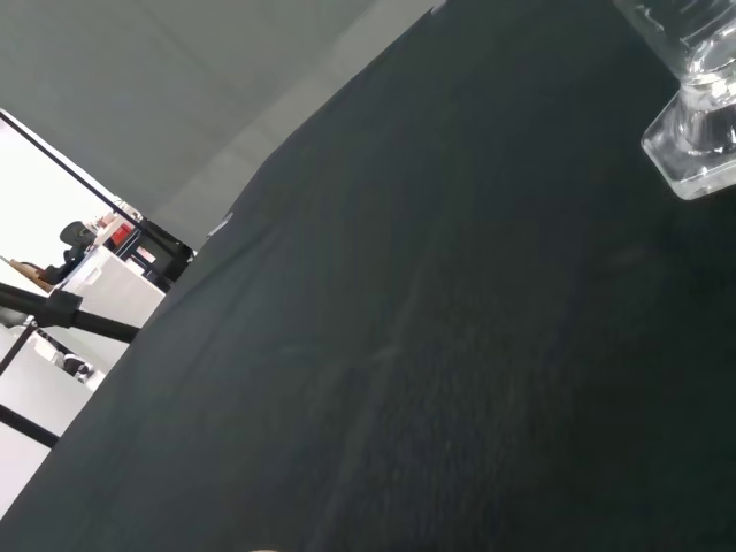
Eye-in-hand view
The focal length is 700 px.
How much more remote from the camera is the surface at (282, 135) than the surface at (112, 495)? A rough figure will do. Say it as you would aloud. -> One hundred sixty-two centimetres.
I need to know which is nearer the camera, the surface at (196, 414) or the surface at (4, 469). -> The surface at (196, 414).
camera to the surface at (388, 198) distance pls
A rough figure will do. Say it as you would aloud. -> Thirty-nine centimetres.
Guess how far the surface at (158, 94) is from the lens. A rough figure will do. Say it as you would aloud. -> Two hundred five centimetres.
